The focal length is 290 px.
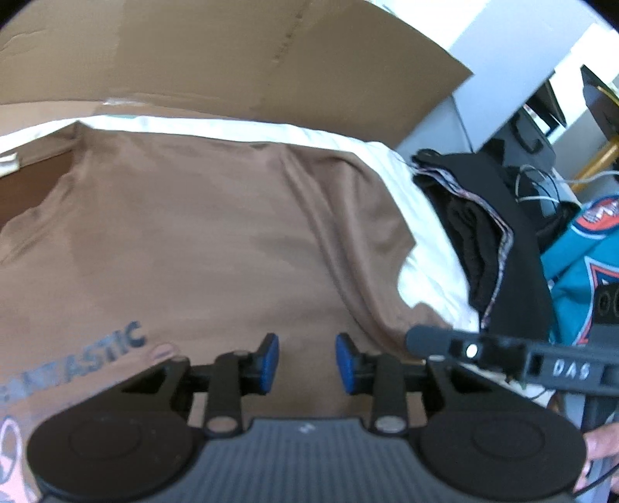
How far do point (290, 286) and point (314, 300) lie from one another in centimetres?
2.0

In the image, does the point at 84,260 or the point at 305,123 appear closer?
the point at 84,260

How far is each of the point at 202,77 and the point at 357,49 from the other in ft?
0.64

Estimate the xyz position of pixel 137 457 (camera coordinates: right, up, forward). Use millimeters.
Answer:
(-34, -38, 41)

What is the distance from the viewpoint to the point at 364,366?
0.10m

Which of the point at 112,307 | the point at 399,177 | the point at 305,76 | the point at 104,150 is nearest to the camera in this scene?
the point at 112,307

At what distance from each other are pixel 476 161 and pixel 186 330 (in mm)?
441

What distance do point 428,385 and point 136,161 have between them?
253 mm

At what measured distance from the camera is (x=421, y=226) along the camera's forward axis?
34.9cm

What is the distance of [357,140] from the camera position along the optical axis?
374 millimetres

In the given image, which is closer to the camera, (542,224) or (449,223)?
(449,223)

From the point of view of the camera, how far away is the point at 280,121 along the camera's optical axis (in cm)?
36.5

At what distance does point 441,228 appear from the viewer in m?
0.36

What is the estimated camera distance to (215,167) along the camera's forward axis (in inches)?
9.24

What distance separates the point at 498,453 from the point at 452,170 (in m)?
0.36

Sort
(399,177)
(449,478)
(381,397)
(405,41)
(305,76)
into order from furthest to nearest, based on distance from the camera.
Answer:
1. (399,177)
2. (305,76)
3. (405,41)
4. (381,397)
5. (449,478)

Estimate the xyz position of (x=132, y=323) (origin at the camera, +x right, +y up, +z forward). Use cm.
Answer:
(-10.6, -3.2, 14.8)

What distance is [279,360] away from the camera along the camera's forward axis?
0.554 ft

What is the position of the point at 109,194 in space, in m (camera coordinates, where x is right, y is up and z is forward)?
(-0.155, 0.059, 0.179)

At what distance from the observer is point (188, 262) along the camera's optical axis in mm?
187

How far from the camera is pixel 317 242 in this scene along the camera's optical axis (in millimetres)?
247

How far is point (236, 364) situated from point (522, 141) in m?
0.94

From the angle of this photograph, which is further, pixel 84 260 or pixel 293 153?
pixel 293 153
